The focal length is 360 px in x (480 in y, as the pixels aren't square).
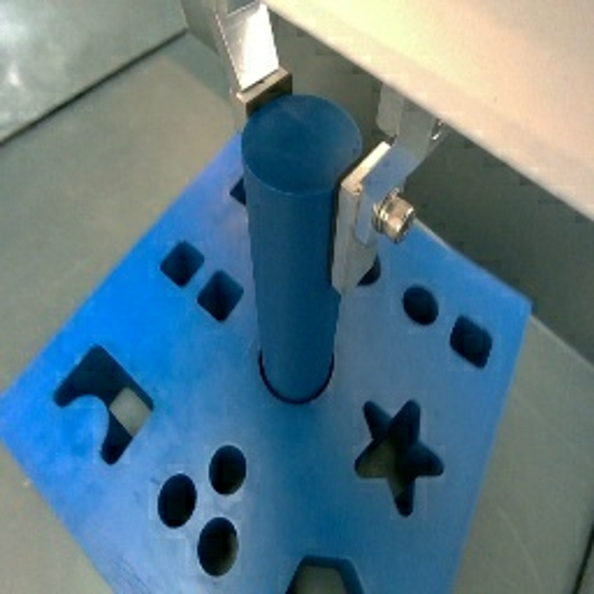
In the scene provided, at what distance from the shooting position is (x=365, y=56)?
0.083 metres

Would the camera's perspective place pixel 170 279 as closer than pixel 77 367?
No

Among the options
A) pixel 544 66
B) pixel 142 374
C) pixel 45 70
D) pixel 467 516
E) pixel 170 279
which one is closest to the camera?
pixel 544 66

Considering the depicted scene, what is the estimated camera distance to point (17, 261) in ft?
0.948

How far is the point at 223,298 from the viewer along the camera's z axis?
246mm

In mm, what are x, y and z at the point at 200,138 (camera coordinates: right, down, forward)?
(-87, -116, 351)

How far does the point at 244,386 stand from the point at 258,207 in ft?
0.337

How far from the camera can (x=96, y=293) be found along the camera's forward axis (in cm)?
22.3

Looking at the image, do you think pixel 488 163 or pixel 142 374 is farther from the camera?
pixel 488 163

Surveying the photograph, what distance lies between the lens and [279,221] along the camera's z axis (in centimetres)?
11.6

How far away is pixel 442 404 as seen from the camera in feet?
0.653

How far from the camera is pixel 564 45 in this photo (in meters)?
0.061

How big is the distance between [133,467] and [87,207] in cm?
20.5

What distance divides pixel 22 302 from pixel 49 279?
0.022 metres

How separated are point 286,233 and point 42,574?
0.694ft

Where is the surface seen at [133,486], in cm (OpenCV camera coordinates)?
(-7.8, 7.0, 17.8)

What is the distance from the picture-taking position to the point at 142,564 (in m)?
0.164

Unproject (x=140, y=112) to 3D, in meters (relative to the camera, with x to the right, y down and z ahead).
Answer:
(-0.152, -0.140, 0.364)

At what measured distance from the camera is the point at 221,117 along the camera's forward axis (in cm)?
36.4

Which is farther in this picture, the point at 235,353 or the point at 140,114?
the point at 140,114

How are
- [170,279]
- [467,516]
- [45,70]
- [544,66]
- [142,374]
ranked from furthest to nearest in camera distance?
[45,70], [170,279], [142,374], [467,516], [544,66]
